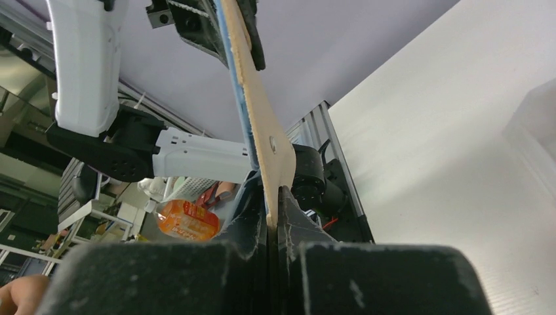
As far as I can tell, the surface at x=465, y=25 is 513 mm from the camera.
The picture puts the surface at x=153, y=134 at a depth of 411 mm.
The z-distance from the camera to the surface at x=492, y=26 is 468 mm.
